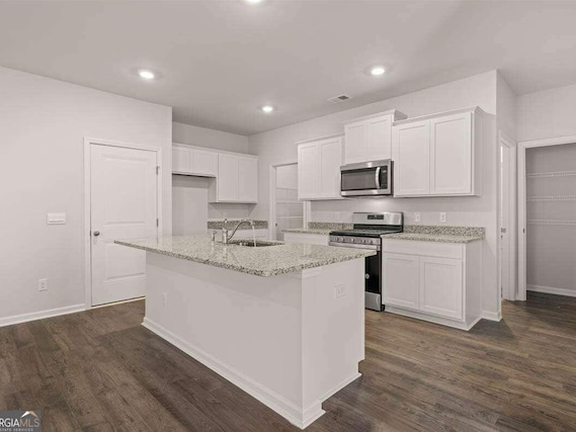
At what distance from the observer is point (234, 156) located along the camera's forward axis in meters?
6.10

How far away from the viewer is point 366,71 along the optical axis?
11.6 feet

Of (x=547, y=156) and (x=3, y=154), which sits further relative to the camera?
(x=547, y=156)

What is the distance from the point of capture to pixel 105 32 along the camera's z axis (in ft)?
9.43

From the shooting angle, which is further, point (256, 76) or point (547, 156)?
point (547, 156)

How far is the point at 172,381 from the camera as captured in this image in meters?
2.36

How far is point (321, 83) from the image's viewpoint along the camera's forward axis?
3.91 metres

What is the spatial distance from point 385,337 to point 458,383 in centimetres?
89

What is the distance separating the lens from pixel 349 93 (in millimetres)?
4211

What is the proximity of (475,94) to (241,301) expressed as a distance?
10.9 ft

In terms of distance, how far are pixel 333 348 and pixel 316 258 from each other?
621 millimetres

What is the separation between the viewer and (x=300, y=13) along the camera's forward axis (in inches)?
100.0

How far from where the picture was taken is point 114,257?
4.34 m

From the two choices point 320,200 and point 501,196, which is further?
point 320,200

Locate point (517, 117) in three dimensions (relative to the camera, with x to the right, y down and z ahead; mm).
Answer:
(2936, -1253, 4203)

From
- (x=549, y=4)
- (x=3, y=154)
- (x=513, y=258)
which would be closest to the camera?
(x=549, y=4)

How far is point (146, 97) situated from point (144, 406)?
369 centimetres

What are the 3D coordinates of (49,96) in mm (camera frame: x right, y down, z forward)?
(-2634, -1320, 3839)

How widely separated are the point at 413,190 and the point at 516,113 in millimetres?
1822

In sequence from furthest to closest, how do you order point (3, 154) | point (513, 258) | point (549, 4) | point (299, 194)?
point (299, 194) → point (513, 258) → point (3, 154) → point (549, 4)

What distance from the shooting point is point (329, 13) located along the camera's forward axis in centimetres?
254

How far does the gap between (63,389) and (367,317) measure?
2755 mm

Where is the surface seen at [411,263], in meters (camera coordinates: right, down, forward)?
(1.33, 0.51, 3.59)
